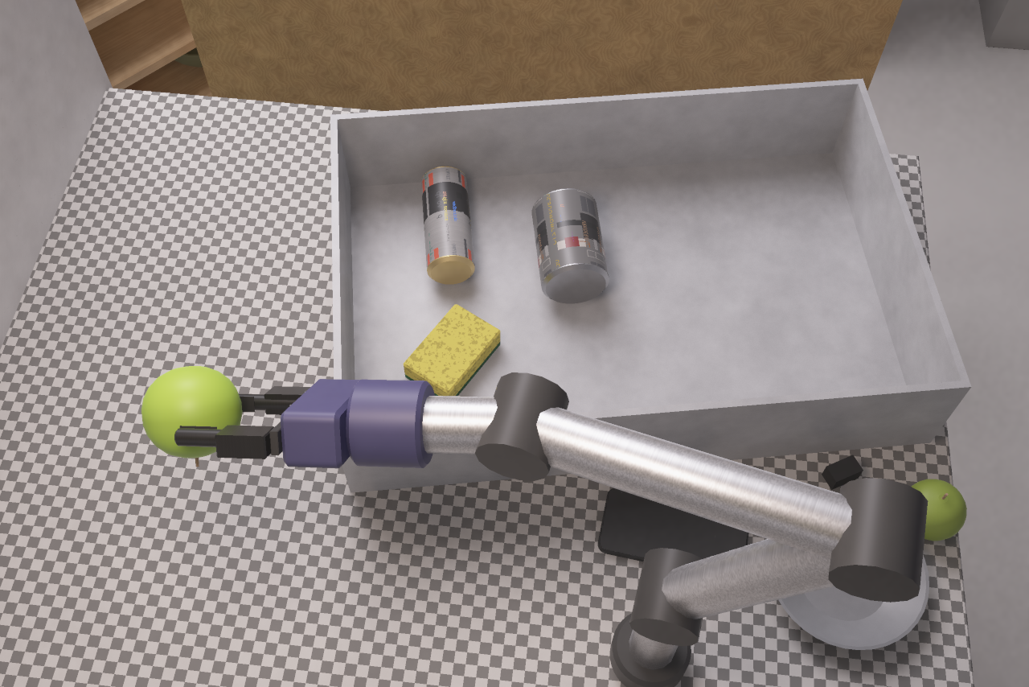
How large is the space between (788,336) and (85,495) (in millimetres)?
755

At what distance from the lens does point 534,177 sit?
4.361 ft

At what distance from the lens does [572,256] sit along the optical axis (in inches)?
46.40

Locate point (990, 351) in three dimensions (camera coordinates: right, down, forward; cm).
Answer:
(87.6, 1.6, 204.3)

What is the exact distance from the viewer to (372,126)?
4.053ft

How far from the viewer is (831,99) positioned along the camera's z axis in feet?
4.163

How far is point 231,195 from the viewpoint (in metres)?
1.317

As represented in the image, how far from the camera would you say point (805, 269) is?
1.261 metres

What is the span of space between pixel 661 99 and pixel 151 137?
62.3 centimetres

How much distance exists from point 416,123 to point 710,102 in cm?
33.2

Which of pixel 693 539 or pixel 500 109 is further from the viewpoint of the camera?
pixel 500 109

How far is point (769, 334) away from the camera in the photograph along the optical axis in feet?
3.990

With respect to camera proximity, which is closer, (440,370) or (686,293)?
(440,370)

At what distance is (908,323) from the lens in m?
1.166

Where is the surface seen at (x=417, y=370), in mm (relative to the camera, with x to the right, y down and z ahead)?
(-101, 28, 1158)

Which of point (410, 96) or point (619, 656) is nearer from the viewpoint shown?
point (619, 656)

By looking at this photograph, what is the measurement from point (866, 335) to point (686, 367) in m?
0.204

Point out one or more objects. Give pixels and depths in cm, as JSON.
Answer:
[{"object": "can", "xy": [569, 246], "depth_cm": 118.6}, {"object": "block", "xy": [842, 472], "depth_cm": 111.2}]
